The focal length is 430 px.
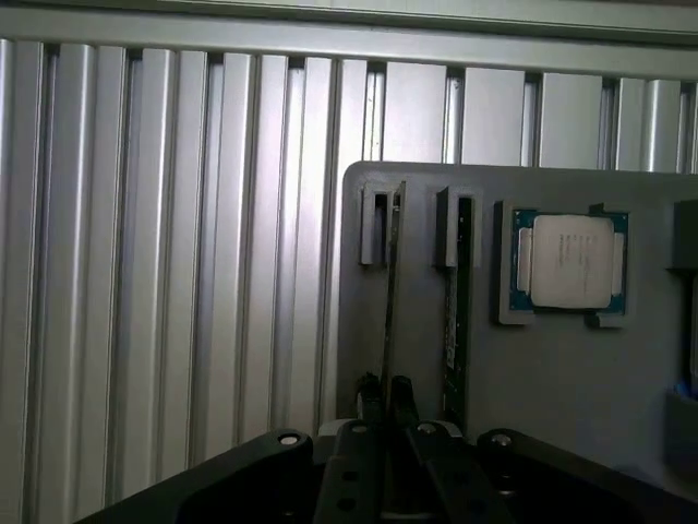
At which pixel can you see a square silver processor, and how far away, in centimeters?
(570, 262), 18.6 centimeters

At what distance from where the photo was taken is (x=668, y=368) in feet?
0.661

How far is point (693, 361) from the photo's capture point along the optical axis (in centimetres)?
19.5

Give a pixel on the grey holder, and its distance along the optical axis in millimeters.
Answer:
[568, 382], 201 millimeters

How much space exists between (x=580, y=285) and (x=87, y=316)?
231 mm

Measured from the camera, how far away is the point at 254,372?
8.24 inches

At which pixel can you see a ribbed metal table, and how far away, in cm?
(163, 273), 20.9 cm

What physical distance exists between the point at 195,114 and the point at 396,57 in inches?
4.01

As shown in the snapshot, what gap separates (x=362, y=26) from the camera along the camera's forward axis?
208 mm

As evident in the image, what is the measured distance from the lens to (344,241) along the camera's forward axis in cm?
19.9

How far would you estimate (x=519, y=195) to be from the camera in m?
0.198

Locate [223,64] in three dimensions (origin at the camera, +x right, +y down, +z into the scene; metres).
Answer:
(-0.061, -0.099, 0.209)

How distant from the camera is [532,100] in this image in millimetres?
211

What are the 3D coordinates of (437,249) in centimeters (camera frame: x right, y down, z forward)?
(4.0, -0.8, 19.3)

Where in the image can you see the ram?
(389, 284)

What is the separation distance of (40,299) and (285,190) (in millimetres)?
132

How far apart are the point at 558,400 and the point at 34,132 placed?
0.930 ft

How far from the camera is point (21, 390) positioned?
0.683 feet
